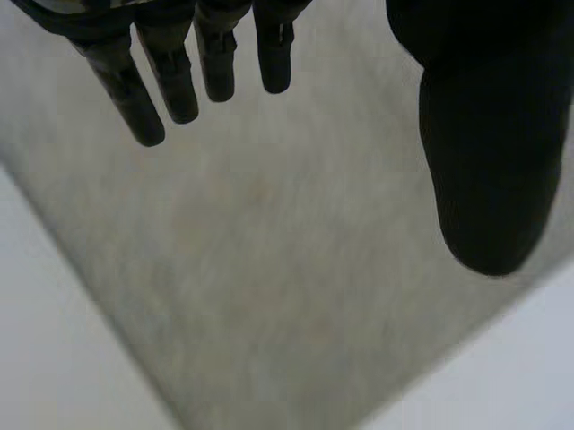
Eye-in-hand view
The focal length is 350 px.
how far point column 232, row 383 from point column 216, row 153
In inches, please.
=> About 14.7 inches
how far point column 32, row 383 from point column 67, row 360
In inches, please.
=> About 1.9 inches
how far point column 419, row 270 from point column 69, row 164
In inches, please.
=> About 23.6 inches
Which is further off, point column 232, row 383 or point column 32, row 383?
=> Point column 232, row 383
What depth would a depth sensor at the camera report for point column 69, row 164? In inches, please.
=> About 22.1 inches
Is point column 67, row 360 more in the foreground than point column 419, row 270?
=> Yes
